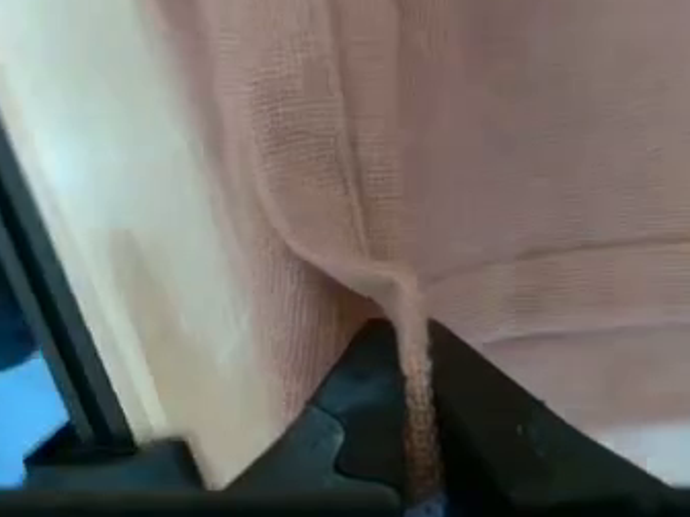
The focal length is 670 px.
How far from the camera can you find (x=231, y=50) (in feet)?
0.439

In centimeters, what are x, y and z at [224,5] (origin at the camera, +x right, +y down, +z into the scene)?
(-2.4, -5.1, 13.3)

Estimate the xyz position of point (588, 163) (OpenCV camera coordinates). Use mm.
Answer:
(49, -19, 132)

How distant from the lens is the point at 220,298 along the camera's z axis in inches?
6.63

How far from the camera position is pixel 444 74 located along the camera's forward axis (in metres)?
0.133

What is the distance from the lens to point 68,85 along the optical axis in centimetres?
15.9

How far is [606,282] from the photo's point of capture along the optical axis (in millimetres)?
138

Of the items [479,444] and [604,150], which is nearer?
[479,444]

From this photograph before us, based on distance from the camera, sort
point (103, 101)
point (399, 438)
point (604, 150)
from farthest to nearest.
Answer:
point (103, 101)
point (604, 150)
point (399, 438)

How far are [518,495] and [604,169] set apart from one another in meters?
0.089

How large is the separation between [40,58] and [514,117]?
0.368 ft

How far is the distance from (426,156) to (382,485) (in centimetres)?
9.2

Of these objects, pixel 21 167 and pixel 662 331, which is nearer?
pixel 662 331

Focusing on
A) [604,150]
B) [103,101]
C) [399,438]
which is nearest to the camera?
[399,438]

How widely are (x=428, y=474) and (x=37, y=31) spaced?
13.6 cm

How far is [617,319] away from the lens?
13.9cm

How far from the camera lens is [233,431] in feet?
0.601

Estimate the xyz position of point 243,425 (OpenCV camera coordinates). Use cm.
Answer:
(-2.7, 4.5, 18.1)

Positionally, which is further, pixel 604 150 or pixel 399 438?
pixel 604 150

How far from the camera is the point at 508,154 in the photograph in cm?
13.6

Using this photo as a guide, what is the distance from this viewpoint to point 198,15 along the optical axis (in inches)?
5.58

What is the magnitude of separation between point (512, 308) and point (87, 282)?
4.37 inches

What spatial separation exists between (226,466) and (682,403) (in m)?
0.118
